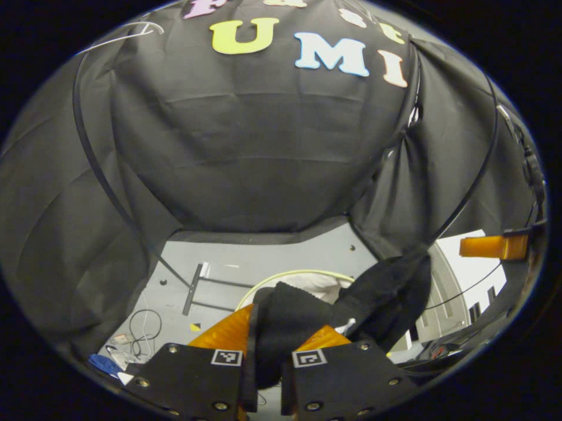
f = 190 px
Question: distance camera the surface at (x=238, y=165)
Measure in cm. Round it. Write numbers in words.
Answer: eighty-six centimetres

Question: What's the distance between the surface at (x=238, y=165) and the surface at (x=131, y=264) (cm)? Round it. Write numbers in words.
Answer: eighty-seven centimetres

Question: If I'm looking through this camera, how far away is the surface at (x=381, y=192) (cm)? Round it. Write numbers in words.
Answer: ninety-seven centimetres

